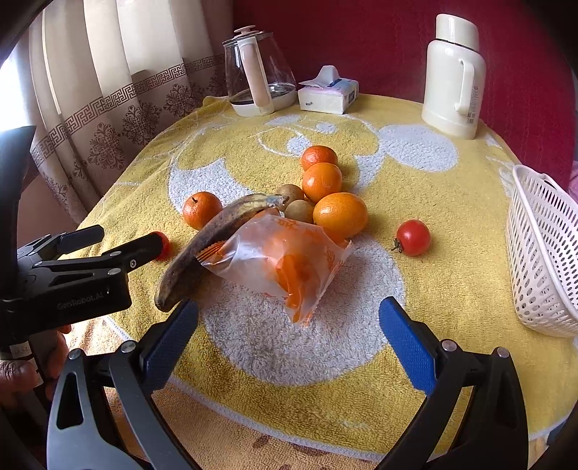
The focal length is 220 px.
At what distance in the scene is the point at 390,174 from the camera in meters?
0.231

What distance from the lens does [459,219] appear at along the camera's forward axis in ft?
0.573

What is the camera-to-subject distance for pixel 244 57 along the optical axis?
0.278 meters

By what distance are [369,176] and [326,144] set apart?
0.090m

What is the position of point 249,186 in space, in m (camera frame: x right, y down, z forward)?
(-0.042, -0.058, 0.249)

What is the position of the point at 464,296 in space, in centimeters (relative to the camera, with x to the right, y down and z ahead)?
(13.9, 4.6, 12.7)

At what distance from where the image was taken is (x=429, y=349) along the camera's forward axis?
62 millimetres

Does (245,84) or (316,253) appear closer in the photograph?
(316,253)

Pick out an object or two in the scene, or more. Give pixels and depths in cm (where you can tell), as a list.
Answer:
- basket (542, 253)
- banana (202, 244): 16.5 cm

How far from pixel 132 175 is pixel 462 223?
1.664 ft

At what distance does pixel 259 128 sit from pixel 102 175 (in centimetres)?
46.6

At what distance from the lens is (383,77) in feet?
2.112

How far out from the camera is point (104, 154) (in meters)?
0.410

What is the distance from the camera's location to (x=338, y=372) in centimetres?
11.3

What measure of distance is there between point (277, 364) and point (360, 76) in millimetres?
966

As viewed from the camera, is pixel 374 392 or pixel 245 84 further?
pixel 245 84

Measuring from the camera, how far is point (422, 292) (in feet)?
0.462

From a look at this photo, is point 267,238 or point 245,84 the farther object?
point 245,84
